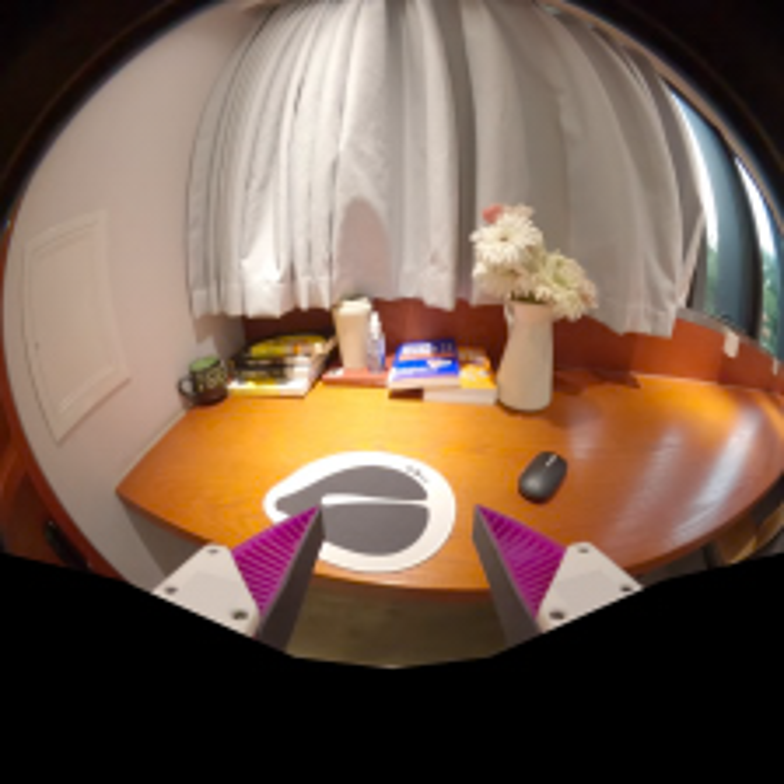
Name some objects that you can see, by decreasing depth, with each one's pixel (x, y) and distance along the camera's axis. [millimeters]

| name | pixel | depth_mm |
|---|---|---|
| book | [243, 372] | 698 |
| book | [341, 376] | 697 |
| book | [267, 383] | 679 |
| book | [421, 362] | 673 |
| clear plastic bottle | [376, 348] | 665 |
| book | [477, 383] | 616 |
| dark green mug | [204, 383] | 606 |
| white flower vase | [523, 372] | 559 |
| black computer mouse | [544, 474] | 391 |
| gray white mouse pad | [379, 509] | 390 |

